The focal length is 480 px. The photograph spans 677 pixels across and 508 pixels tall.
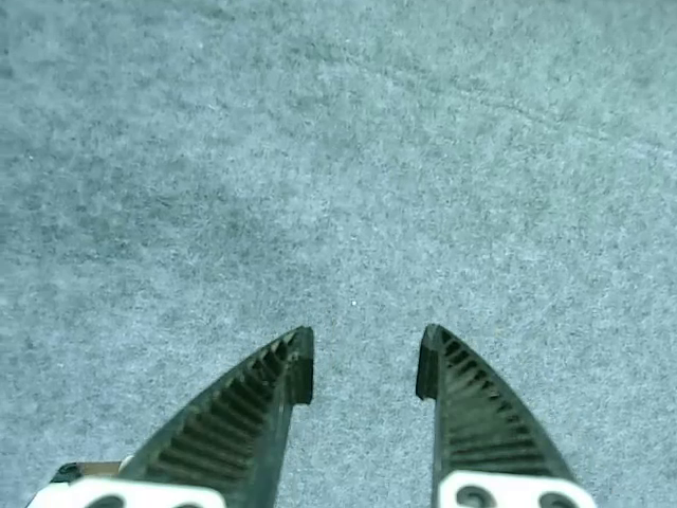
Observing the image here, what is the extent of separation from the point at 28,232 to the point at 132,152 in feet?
0.189

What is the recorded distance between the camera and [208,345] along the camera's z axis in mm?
237

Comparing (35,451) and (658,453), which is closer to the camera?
(35,451)

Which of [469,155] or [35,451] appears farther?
[469,155]

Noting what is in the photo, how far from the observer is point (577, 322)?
0.994 feet

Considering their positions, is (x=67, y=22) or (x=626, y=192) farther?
(x=626, y=192)

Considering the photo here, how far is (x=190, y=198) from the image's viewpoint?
0.234 metres

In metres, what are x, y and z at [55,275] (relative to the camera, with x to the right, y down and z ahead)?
(-0.135, 0.009, 0.218)

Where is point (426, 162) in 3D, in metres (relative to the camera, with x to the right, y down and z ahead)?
(0.043, -0.052, 0.271)

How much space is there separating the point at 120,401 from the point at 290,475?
9.3cm

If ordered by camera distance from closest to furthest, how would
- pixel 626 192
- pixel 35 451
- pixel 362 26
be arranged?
1. pixel 35 451
2. pixel 362 26
3. pixel 626 192

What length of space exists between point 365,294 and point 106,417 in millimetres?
138

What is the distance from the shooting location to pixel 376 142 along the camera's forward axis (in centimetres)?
26.2

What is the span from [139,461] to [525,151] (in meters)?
0.270

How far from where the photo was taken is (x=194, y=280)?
0.235 m

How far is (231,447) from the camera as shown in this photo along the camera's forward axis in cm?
8.7

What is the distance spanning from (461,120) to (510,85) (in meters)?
0.040

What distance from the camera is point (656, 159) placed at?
0.319 meters

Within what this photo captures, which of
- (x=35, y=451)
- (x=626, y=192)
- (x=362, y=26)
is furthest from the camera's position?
(x=626, y=192)

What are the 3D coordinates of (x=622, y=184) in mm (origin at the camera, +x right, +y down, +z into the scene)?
(176, -46, 312)

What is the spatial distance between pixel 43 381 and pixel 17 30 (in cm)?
15.8

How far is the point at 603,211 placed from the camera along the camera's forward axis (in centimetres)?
30.8

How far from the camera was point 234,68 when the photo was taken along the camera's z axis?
0.784ft
